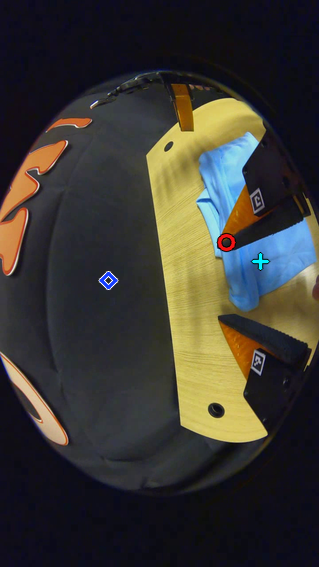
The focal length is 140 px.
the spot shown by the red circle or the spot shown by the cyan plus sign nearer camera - the spot shown by the red circle
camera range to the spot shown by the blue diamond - 219 mm
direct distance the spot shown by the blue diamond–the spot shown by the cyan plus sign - 285 mm
